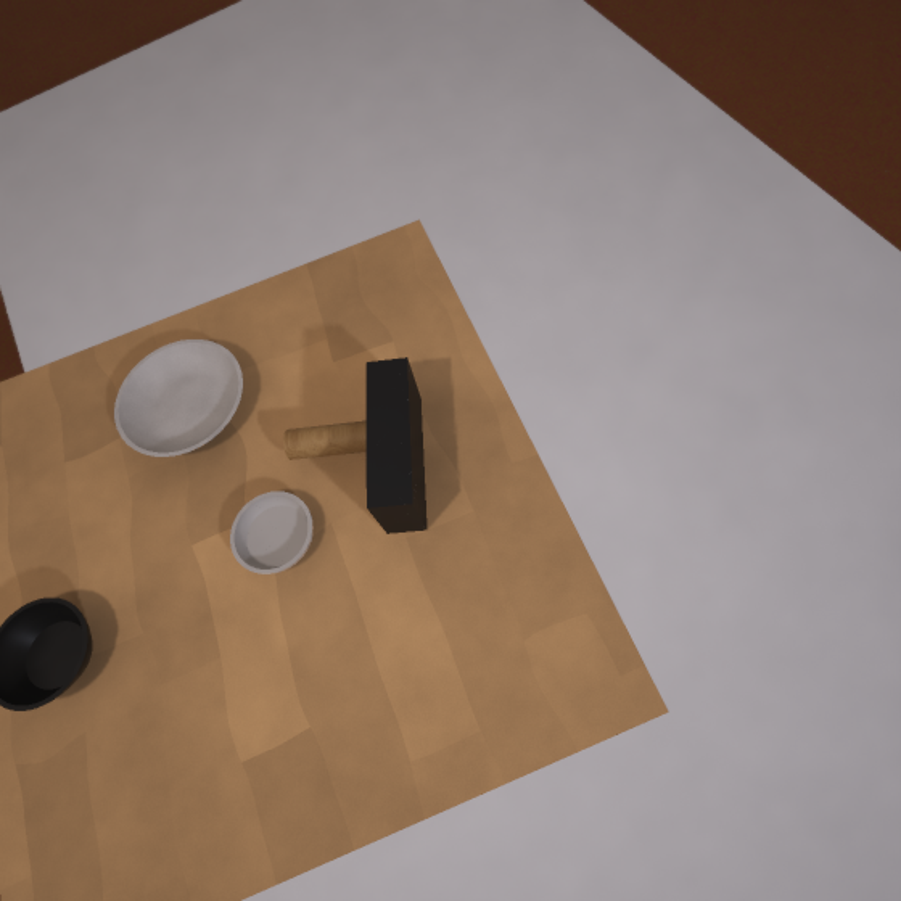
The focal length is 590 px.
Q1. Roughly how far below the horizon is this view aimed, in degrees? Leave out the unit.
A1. 65

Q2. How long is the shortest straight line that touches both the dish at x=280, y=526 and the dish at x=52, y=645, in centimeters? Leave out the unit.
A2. 9

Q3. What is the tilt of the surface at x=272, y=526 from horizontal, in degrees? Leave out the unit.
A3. 0

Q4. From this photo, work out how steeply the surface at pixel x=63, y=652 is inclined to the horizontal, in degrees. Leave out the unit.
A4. 0

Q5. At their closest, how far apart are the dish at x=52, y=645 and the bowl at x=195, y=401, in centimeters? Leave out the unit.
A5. 10

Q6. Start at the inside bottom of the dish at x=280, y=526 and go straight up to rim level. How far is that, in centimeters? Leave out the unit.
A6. 1

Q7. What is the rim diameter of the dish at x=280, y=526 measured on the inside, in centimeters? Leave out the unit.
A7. 5

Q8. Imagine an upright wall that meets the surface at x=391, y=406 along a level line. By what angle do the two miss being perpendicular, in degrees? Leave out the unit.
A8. 0

